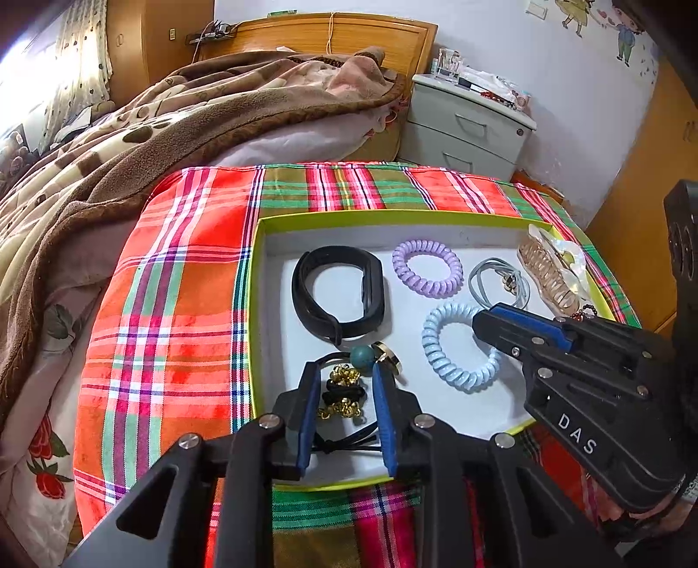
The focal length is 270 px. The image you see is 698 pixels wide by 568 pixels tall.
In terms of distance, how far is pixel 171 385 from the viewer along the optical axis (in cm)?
12.1

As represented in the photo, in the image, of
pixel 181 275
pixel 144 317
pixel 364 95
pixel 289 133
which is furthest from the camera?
pixel 364 95

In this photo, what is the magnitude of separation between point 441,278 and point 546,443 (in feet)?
0.458

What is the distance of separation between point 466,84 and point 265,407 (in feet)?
3.498

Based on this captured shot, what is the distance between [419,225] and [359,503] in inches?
7.13

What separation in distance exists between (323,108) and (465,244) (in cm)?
41.1

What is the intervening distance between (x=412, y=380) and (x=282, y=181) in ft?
0.677

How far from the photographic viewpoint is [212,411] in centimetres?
11.8

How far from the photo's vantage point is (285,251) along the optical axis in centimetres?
17.6

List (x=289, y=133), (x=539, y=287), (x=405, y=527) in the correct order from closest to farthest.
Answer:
(x=405, y=527) < (x=539, y=287) < (x=289, y=133)

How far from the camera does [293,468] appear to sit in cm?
6.4

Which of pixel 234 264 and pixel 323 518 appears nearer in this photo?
pixel 323 518

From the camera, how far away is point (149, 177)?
26.9 centimetres

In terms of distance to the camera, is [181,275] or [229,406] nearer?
[229,406]

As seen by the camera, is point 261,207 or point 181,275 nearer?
point 181,275

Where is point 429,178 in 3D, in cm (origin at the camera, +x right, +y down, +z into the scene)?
(9.5, -13.8, 27.1)

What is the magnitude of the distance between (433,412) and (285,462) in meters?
0.092

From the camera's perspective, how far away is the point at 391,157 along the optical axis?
78.8 cm

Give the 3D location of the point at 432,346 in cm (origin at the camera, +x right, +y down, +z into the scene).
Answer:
(5.0, 2.6, 14.8)

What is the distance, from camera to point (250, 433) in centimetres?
7.0

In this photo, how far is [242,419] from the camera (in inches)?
4.68

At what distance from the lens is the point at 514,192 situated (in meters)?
0.298

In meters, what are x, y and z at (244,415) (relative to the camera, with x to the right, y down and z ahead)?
(-0.051, 0.058, 0.120)
